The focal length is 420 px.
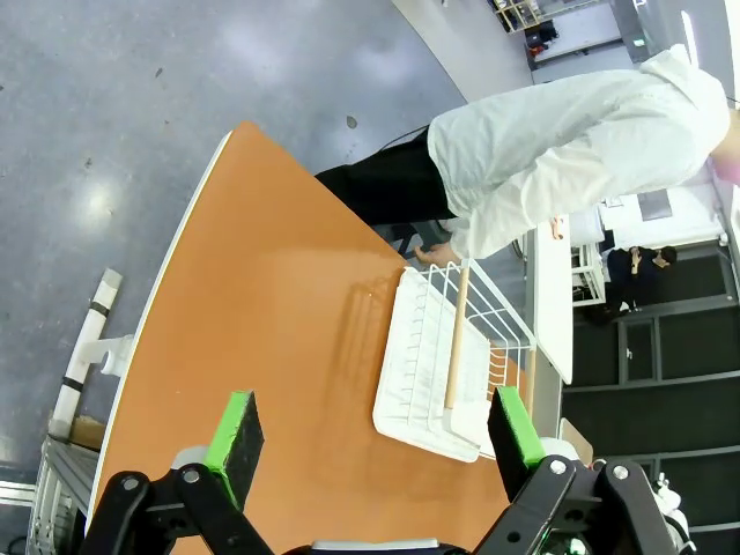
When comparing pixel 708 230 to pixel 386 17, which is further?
pixel 708 230

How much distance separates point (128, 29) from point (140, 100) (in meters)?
0.28

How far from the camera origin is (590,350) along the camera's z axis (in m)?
3.54

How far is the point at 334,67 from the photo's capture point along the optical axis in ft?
6.16

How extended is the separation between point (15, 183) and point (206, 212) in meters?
0.79

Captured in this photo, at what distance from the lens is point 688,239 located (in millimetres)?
3215

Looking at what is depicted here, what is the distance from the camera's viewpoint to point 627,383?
319.3cm

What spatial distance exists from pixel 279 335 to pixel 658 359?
3.76 meters

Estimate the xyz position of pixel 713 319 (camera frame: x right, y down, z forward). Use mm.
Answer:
(3114, 325, 2870)

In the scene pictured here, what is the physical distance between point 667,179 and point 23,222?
4.764 feet

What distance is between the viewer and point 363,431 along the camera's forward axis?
63.6cm

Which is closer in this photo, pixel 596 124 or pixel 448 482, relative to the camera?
pixel 596 124

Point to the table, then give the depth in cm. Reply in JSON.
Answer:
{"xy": [267, 348], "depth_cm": 51.4}

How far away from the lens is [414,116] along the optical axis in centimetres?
244.7

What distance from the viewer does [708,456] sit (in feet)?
8.08

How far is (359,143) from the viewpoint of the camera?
76.54 inches

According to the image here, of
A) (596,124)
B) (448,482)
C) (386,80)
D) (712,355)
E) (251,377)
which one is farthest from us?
(712,355)

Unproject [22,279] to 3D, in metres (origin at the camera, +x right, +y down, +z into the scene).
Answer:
(-0.852, -0.011, 0.777)
